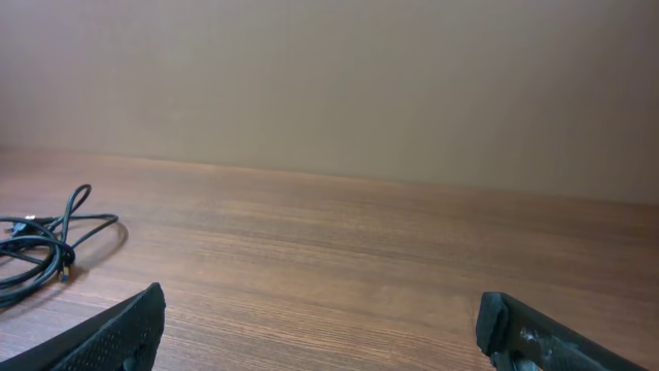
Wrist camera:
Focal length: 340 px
Q: Am I right that pixel 188,127 is closer to the camera than pixel 168,189, or not?
A: Nope.
Q: What depth would a depth sensor at the camera report for the plain beige wall at 330,83? Measure in metres.
A: ~0.581 m.
Q: dist pixel 460,191 to the plain beige wall at 330,83? Measure in metres.
A: ~0.297 m.
Q: Less than 0.9 m from the camera: is that where pixel 460,191 is?
A: Yep.
Q: State how much farther from the camera pixel 289,53 is than pixel 232,312. Measure in metres.
A: ~0.239 m.
Q: How far away does pixel 163,209 sit from the point where this was shot? Measure in metres.
A: ~0.516 m.
Q: Pixel 459,111 — depth? Measure in metres.
A: ~0.559 m.
